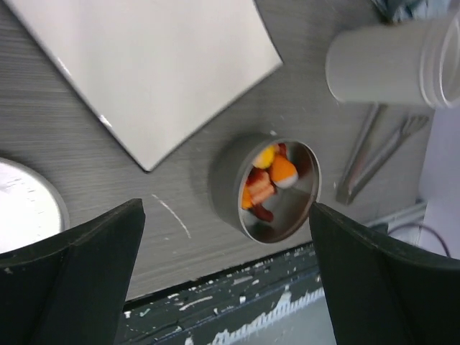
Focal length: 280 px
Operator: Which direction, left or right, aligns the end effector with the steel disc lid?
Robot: left
